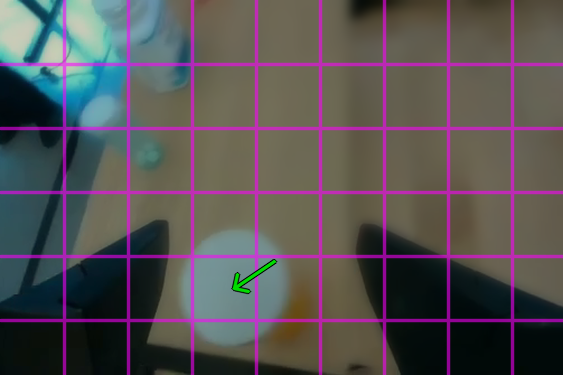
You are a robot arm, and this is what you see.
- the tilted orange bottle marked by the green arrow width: 4.5 centimetres.
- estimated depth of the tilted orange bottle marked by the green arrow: 14.2 centimetres.
